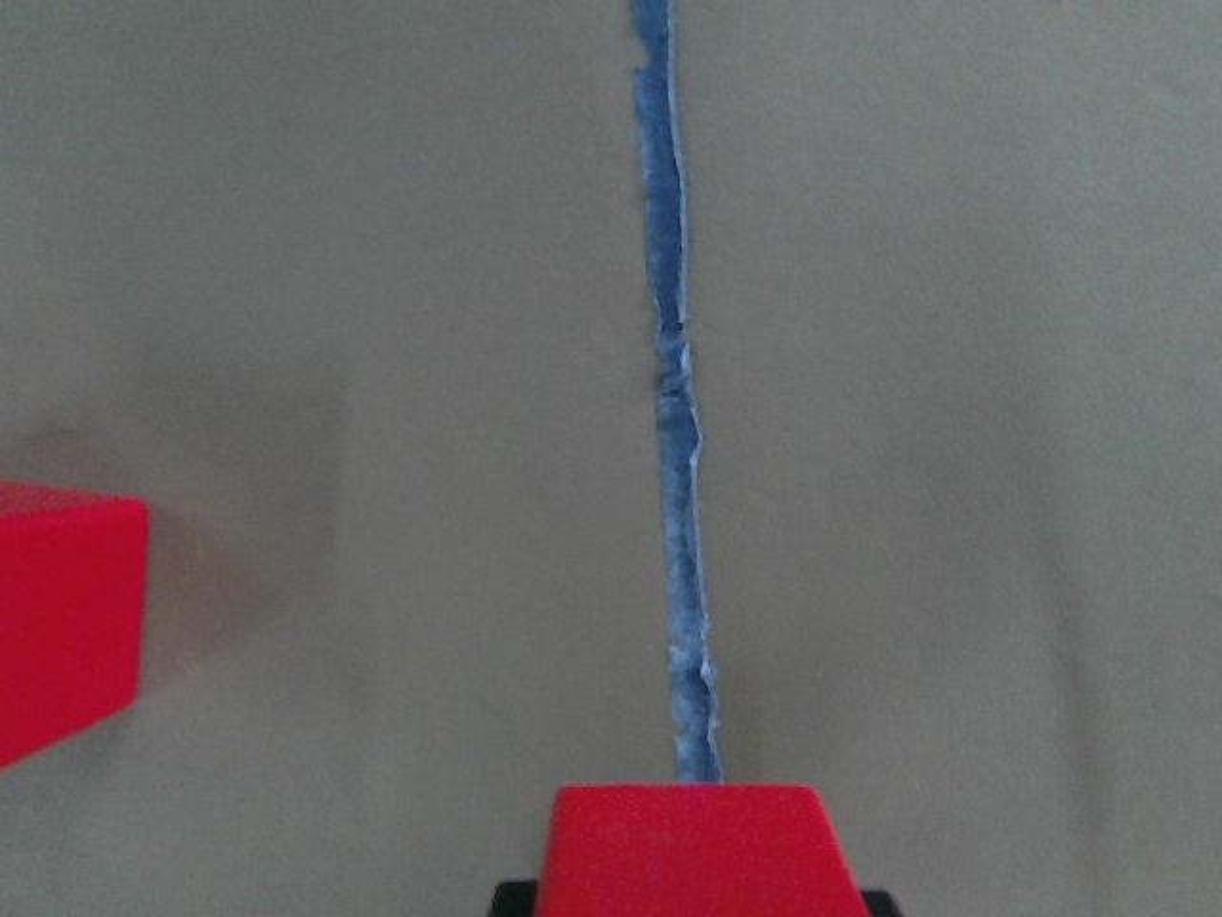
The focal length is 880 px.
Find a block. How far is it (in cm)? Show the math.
Location: (73, 549)
Endpoints: (74, 491), (74, 732)
Size in the image = 732 - 491 = 241 px
Actual size ≈ 5.1 cm
Distance from the camera = focal length · actual size / size in the image = 880 · 5.1 / 241 = 18.6 cm
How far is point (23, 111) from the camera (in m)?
0.203
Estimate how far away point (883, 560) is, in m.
0.185
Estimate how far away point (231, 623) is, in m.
0.202
